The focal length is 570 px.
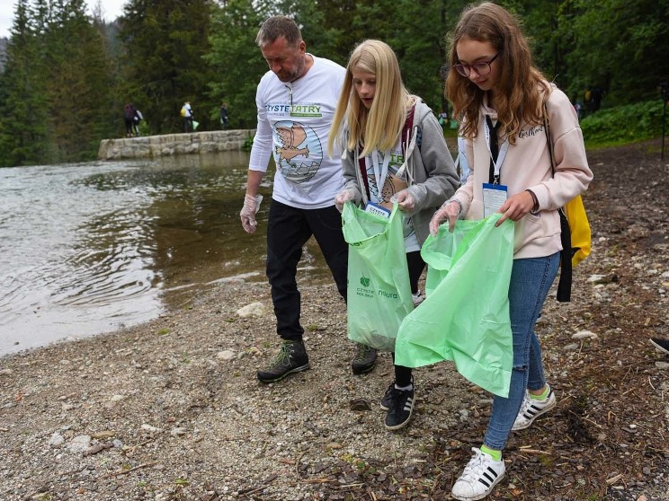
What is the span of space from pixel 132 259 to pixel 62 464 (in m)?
5.32

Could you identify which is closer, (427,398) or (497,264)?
(497,264)

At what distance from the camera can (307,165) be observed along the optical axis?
3.31 m

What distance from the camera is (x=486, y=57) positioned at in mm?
1987

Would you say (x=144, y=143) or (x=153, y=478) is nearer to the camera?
(x=153, y=478)

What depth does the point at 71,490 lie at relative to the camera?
263 cm

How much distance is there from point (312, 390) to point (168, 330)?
1.84 metres

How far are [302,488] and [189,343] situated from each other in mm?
2082

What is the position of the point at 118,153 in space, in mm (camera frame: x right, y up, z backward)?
(-9655, 4358, -25661)

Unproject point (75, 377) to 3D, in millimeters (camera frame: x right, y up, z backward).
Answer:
(-1776, -874, -3955)

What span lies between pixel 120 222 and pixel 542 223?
9708 mm

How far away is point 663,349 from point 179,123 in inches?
1620

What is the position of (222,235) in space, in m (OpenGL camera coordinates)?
(-1.72, 0.23, -8.83)

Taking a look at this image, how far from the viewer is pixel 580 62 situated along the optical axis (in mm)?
20942

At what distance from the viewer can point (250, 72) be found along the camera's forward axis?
32.5 meters

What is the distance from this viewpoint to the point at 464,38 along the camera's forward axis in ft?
6.57

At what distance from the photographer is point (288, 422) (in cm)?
309

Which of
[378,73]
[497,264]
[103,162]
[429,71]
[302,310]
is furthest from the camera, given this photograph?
[429,71]

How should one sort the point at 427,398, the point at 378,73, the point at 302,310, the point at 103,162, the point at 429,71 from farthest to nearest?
the point at 429,71 > the point at 103,162 > the point at 302,310 > the point at 427,398 > the point at 378,73

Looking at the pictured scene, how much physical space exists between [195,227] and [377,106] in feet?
24.6

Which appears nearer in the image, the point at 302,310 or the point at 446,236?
the point at 446,236

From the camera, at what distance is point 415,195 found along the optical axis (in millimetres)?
2618

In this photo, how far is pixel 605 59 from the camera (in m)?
17.0
